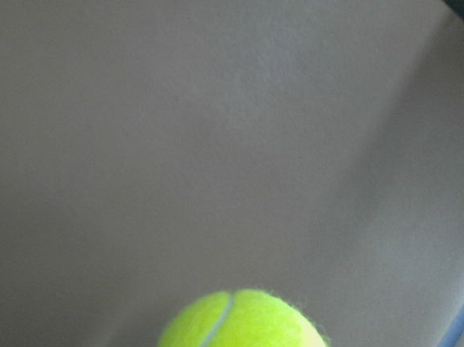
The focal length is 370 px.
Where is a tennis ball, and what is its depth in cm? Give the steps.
Location: (243, 339)
Endpoints: (160, 338), (321, 338)
Span in pixels = 321 - 160 = 161 px
Physical span: about 5.9 cm
Distance from the camera = focal length * physical span / span in pixels = 370 * 5.9 / 161 = 13.6 cm
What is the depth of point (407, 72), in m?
0.234
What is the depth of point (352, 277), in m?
0.225
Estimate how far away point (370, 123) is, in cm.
22.9
